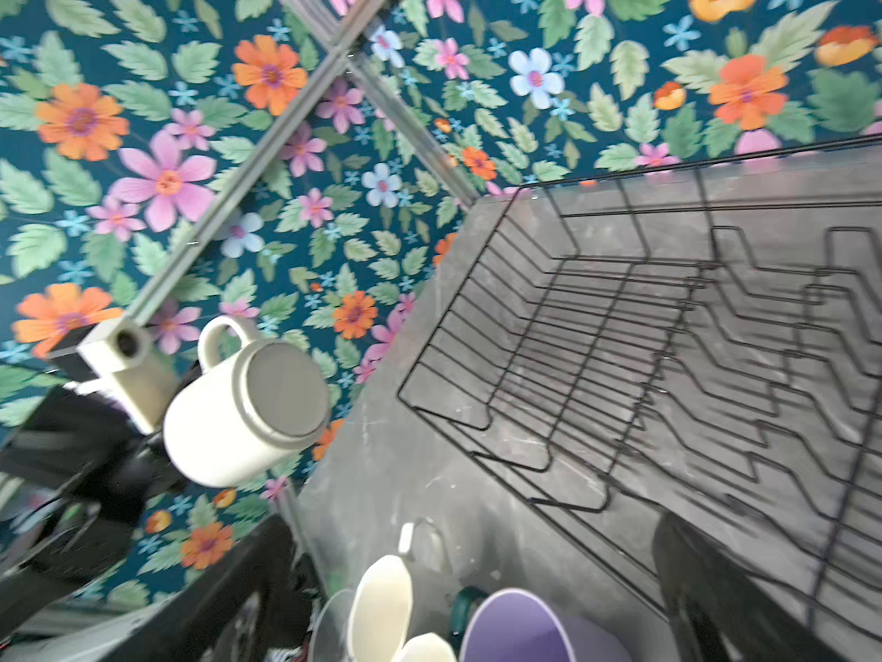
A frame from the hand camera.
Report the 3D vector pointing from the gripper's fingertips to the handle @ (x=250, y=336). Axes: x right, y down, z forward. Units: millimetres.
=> (-157, -41, 181)
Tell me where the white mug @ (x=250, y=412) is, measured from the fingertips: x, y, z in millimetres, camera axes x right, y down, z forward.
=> (-139, 5, 148)
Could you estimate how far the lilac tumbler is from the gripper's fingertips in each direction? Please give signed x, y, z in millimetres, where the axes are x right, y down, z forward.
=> (43, 164, 181)
